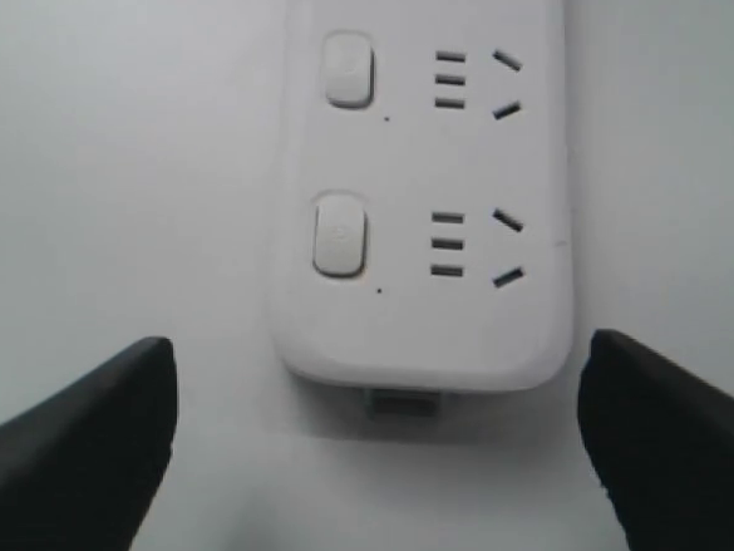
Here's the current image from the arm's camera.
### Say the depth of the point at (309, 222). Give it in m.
Approx. 0.141 meters.

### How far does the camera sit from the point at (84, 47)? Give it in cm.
Approx. 17.4 centimeters.

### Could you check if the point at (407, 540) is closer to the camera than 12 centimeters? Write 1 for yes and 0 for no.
0

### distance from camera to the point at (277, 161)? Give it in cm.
Approx. 14.7 centimeters.

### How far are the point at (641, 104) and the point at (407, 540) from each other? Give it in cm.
Approx. 14.1 centimeters.

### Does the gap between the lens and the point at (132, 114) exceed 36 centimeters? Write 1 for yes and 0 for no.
0

